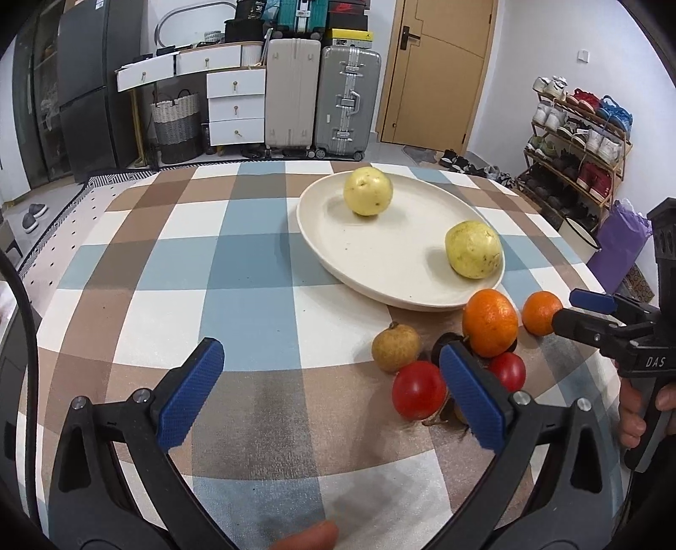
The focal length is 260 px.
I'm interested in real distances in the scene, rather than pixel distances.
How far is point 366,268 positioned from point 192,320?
0.149m

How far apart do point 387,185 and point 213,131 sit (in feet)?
6.329

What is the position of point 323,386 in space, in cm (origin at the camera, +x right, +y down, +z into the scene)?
(-0.5, 7.5, 15.0)

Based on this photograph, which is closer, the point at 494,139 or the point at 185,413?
the point at 185,413

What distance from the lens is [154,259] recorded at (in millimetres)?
208

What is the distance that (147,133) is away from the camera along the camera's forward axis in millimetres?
1594

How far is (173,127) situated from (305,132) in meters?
1.030

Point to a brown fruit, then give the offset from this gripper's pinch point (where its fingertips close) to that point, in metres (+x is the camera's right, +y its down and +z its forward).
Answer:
(394, 348), offset (0.038, 0.014, 0.015)

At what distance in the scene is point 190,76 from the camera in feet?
4.553

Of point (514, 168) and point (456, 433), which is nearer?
point (456, 433)

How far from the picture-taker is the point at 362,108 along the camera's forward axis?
168.1 cm

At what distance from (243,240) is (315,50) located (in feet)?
6.060

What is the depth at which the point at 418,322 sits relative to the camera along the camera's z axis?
19.5 cm

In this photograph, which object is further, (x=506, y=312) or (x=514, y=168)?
(x=514, y=168)

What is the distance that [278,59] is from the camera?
1356 mm

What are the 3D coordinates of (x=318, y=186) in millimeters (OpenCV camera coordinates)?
(-13, -87, 277)

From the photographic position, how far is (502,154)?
2.168 meters

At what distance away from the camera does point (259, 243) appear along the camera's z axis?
24.2cm

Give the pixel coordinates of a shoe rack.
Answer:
[578,139]
